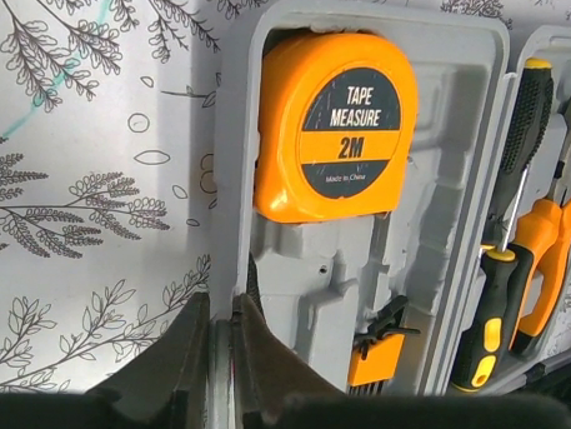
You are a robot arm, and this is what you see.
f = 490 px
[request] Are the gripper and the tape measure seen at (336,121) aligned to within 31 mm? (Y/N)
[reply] N
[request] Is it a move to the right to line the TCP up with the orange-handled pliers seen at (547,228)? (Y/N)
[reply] Y
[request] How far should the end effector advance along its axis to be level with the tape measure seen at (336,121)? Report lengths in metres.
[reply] 0.036 m.
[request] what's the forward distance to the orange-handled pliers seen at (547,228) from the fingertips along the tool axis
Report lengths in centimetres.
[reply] 8.5 cm forward.
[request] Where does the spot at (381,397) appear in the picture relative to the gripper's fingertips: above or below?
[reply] Below.
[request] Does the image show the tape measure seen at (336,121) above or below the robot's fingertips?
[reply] Above.
